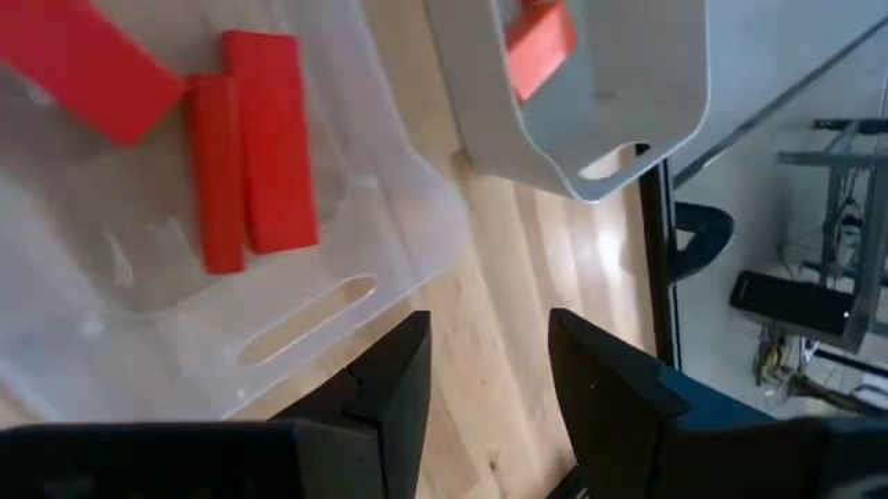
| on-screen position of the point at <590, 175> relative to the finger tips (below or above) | above |
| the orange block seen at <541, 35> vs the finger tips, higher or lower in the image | higher |
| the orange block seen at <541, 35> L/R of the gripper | right |
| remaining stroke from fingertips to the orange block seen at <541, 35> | 18.1 cm |
